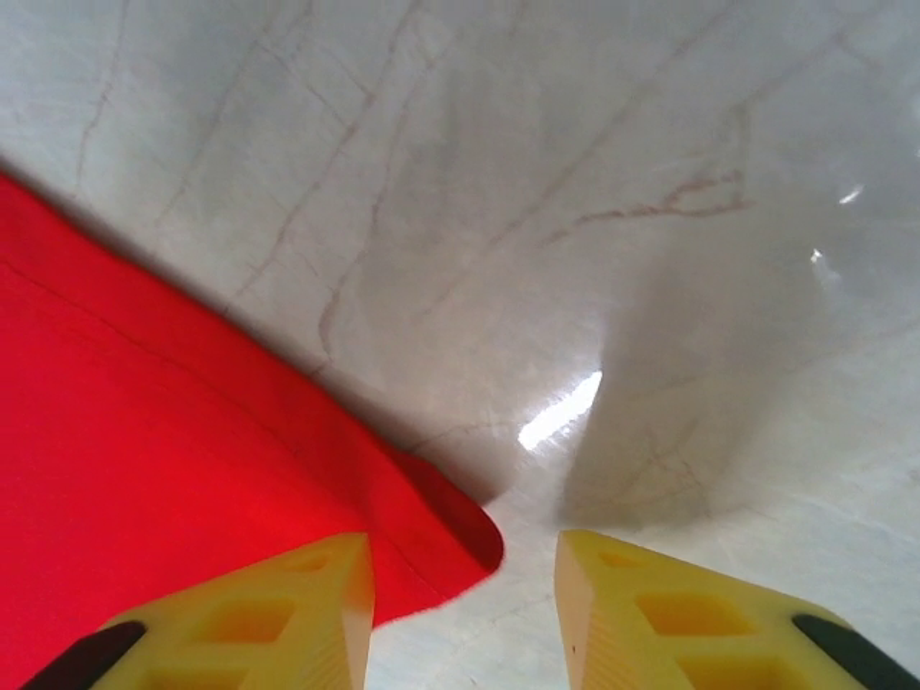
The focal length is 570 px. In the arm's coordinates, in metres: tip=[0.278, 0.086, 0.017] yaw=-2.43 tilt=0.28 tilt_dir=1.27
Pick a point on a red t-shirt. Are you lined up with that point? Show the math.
Red t-shirt: at (144, 431)
Where the gripper would land: (468, 535)
Offset right in the picture ≈ -0.060 m
Offset up in the picture ≈ 0.013 m
Picture right, in the arm's axes = (cos(yaw), sin(yaw)) = (cos(-2.43), sin(-2.43)) = (-0.757, -0.653)
Picture up, in the arm's axes = (-sin(yaw), cos(yaw)) = (0.653, -0.757)
Move = offset right × picture right + offset up × picture up = -0.060 × (-0.757, -0.653) + 0.013 × (0.653, -0.757) = (0.054, 0.029) m
Target = tip + move = (0.278, 0.086) + (0.054, 0.029) = (0.332, 0.115) m
Distance to move = √(0.054² + 0.029²) = 0.061 m
Lined up (within 0.02 m)? 0.061 ≥ 0.02, so no
